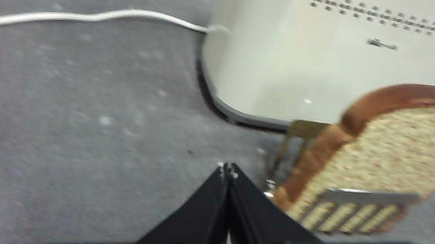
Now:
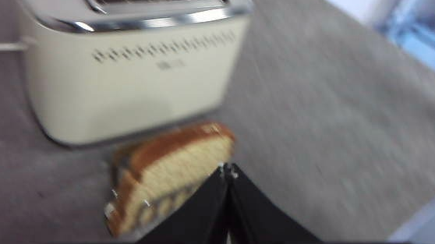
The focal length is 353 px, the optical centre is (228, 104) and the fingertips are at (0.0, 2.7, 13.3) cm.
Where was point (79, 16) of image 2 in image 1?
out of view
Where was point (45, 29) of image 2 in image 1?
out of view
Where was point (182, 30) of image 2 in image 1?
[415, 0]
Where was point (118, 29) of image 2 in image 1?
out of view
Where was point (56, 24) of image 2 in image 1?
out of view
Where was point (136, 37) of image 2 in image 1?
out of view
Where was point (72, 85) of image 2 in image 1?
[269, 30]
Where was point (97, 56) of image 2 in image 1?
out of view
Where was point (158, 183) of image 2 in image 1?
[367, 157]
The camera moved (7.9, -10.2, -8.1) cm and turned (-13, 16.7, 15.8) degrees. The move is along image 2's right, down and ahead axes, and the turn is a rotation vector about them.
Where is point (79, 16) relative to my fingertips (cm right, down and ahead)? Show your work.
Match in image 1: out of view, so can't triangulate
Estimated depth ≈ 31.6 cm
Right of the camera ≈ -13.2 cm
Down from the camera ≈ -7.8 cm
Offset = (right, down, depth) - fingertips = (-13.2, -7.8, 31.6) - (0.0, 2.7, 13.3) = (-13.2, -10.5, 18.3) cm
Is that point where the fingertips would close? no
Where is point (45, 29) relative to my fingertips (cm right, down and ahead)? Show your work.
Match in image 1: out of view, so can't triangulate
Estimated depth ≈ 30.9 cm
Right of the camera ≈ -15.8 cm
Down from the camera ≈ -6.5 cm
Offset = (right, down, depth) - fingertips = (-15.8, -6.5, 30.9) - (0.0, 2.7, 13.3) = (-15.8, -9.2, 17.6) cm
Is that point where the fingertips would close? no
